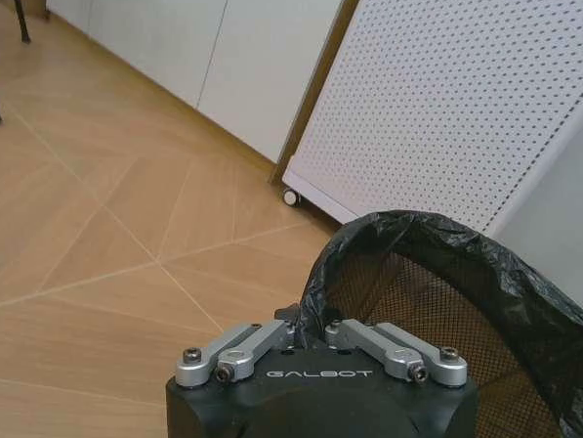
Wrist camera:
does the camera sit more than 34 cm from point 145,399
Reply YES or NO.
YES
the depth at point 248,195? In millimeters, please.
around 1106 mm
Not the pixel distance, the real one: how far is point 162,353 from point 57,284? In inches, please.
around 7.7 in
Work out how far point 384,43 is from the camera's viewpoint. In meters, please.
around 0.914 m
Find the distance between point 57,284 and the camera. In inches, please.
around 22.6 in
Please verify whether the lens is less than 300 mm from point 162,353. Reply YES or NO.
NO
